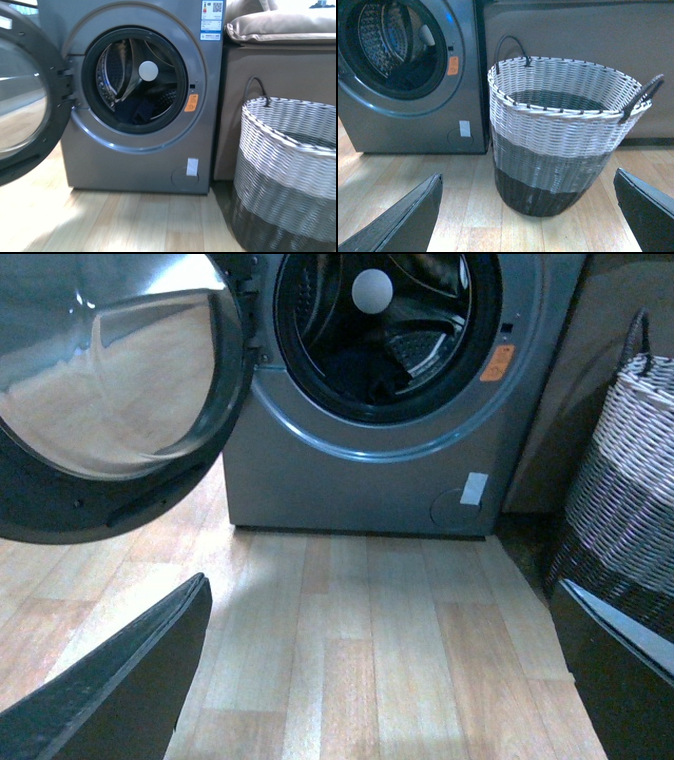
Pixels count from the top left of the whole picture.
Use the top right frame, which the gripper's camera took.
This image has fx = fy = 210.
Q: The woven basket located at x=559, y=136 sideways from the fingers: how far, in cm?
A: Estimate: 11.2 cm to the right.
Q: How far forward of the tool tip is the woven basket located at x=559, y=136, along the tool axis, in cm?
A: About 32.9 cm along the axis.
